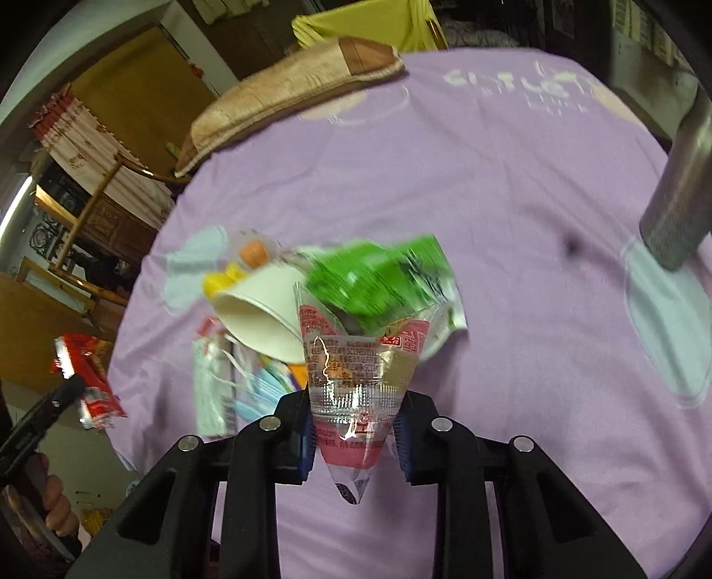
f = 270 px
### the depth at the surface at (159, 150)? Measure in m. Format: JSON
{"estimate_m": 1.393}

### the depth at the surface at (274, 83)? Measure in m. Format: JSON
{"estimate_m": 0.433}

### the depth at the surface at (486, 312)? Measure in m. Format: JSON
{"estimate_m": 0.192}

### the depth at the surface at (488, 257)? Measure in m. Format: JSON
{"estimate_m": 0.207}

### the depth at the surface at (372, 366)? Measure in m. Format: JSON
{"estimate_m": 0.090}

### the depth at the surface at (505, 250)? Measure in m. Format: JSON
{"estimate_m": 0.204}

